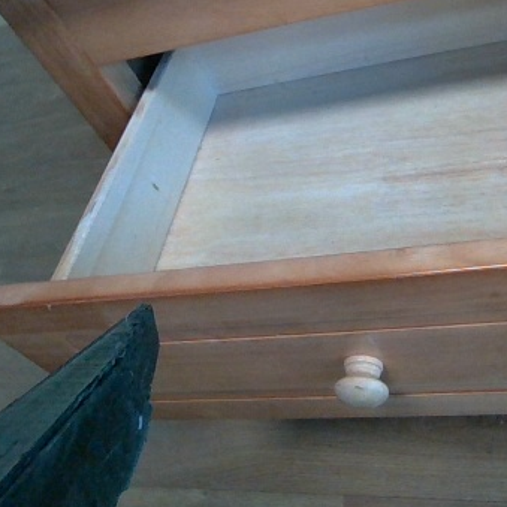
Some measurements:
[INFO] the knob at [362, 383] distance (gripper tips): 181 mm
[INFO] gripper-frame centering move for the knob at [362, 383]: right 1 mm, down 142 mm
